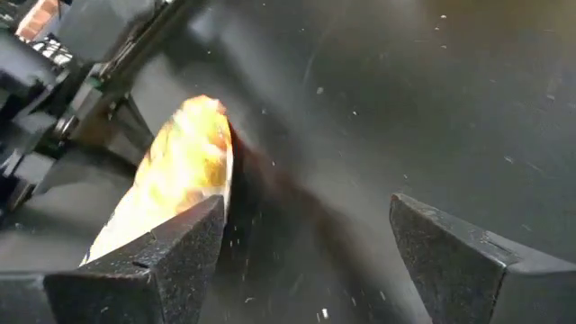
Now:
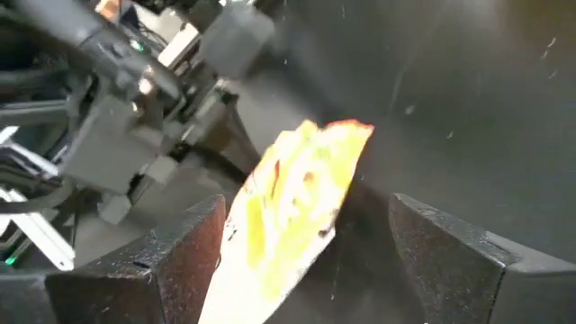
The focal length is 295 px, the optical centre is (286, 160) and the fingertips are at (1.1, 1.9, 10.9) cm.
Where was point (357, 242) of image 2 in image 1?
[268, 233]
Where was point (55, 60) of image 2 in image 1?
out of view
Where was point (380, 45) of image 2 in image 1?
[296, 27]
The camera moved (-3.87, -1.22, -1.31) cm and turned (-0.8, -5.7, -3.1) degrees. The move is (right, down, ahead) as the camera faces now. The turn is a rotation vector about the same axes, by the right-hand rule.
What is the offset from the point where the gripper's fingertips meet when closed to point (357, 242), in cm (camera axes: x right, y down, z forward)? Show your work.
Match in image 1: (268, 233)
Lens distortion: small
Corrected for the turn = (268, 233) rotated by (0.8, 5.7, 3.1) degrees = (294, 228)
Disparity in x = 294 - 357 = -63 px
Pixels from centre = 294 - 286 = 8 px
Depth = (focal length * move right - pixels from centre * move ahead) / disparity = (295 * (-3.87) - 8 * (-1.31)) / (-63) = (-1141.65 - (-10.48)) / (-63) = -1131.17 / (-63) = 18.0 cm
Right of the camera = (x - centre x) * depth / focal length = (357 - 286) * 18.0 / 295 = 4.3 cm
Down from the camera = (y - centre y) * depth / focal length = (242 - 160) * 18.0 / 295 = 5.0 cm
From the fingertips = (right, down, depth) - fingertips = (4.3, 5.0, 18.0) - (1.1, 1.9, 10.9) = (3.2, 3.1, 7.1) cm
Between the fingers? no
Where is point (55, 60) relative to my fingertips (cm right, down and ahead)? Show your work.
Match in image 1: out of view, so can't triangulate
Depth ≈ 16.7 cm
Right of the camera ≈ -13.3 cm
Down from the camera ≈ -5.7 cm
From the fingertips = (right, down, depth) - fingertips = (-13.3, -5.7, 16.7) - (1.1, 1.9, 10.9) = (-14.4, -7.6, 5.8) cm
Between the fingers? no
